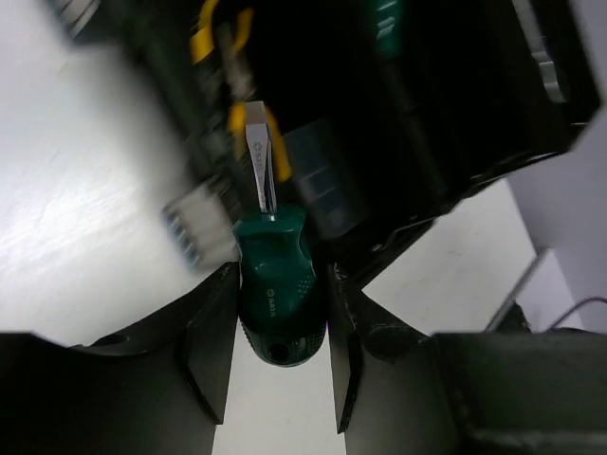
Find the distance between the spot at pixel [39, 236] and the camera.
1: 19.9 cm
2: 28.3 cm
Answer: 2
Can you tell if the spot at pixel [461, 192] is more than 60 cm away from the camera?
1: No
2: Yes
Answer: 1
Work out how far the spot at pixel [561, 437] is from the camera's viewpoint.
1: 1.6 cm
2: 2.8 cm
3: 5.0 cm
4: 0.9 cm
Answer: 2
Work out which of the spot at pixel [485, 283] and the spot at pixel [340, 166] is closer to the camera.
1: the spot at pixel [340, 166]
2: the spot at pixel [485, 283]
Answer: 1
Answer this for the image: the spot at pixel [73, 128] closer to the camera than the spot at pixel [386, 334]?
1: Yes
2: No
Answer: 2
